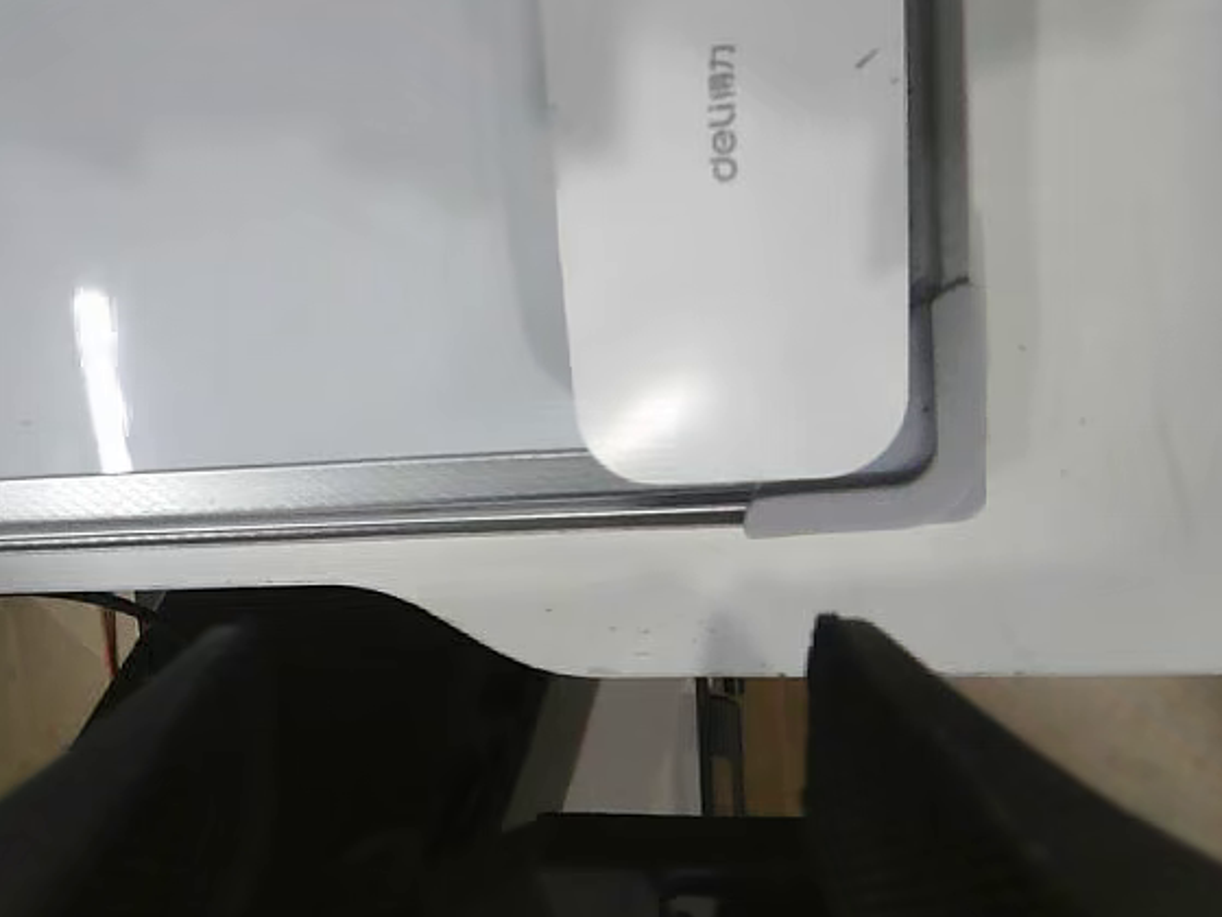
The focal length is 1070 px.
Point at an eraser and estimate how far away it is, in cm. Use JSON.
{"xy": [734, 225], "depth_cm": 18.6}
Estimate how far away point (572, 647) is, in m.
0.254
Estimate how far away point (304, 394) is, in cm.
24.2
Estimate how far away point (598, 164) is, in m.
0.188
